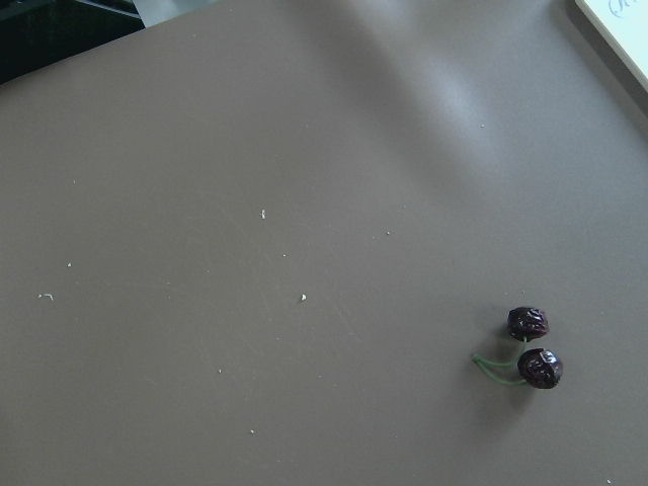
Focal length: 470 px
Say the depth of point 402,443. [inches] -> 12.3 in
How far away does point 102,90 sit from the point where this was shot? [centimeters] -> 38.8 cm
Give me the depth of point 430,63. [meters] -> 0.399 m
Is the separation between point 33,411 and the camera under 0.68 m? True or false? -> True
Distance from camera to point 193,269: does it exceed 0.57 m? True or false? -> False
